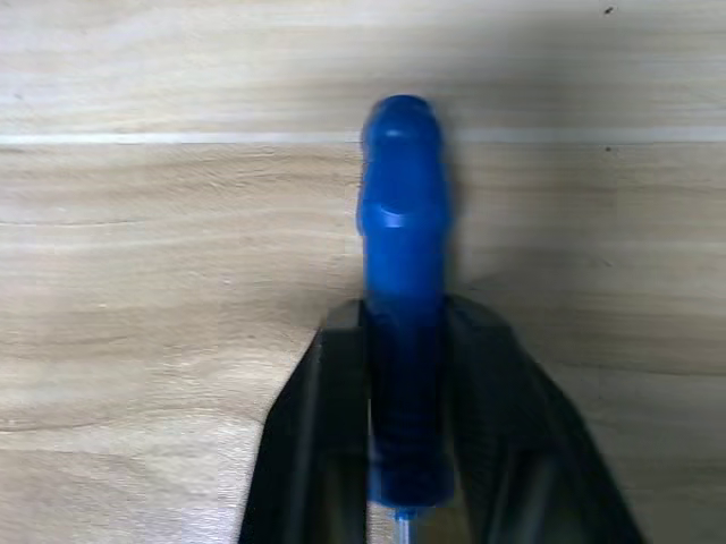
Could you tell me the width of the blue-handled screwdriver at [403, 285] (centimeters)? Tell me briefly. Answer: Measured across, the blue-handled screwdriver at [403, 285] comes to 1.6cm.
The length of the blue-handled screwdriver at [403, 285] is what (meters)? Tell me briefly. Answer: The estimated length of the blue-handled screwdriver at [403, 285] is 0.085m.
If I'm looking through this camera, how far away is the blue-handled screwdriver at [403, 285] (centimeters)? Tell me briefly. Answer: Seen from the camera, the blue-handled screwdriver at [403, 285] lies at a depth of 8.9cm.
